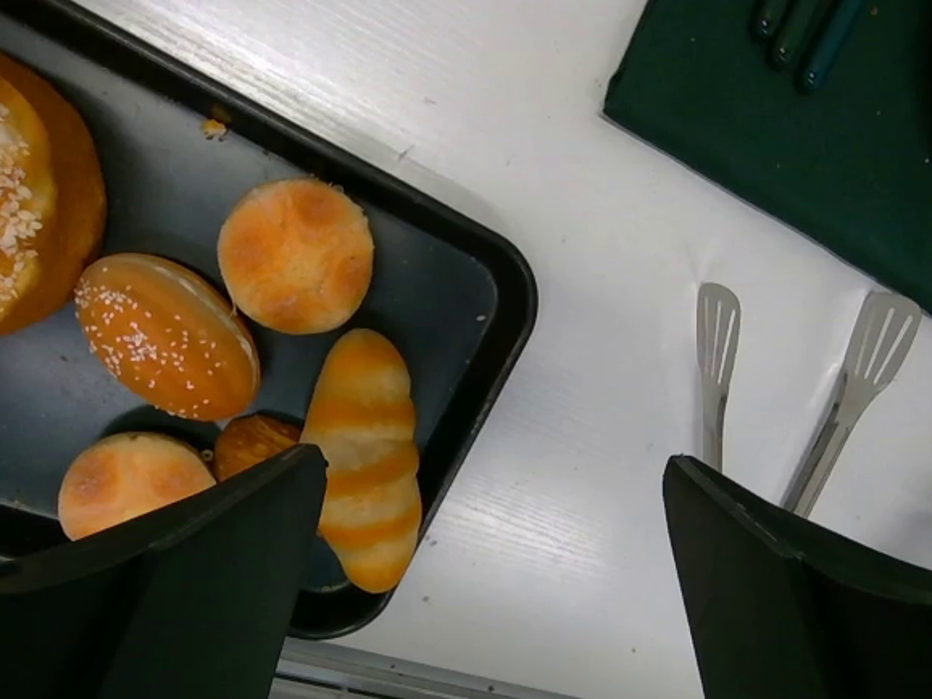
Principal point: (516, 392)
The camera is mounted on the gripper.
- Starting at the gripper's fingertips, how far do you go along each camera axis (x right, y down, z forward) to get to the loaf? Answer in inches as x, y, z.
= (-5.9, -3.2, 2.2)
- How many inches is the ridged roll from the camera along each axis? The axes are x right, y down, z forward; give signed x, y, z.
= (-2.7, 1.2, 11.6)
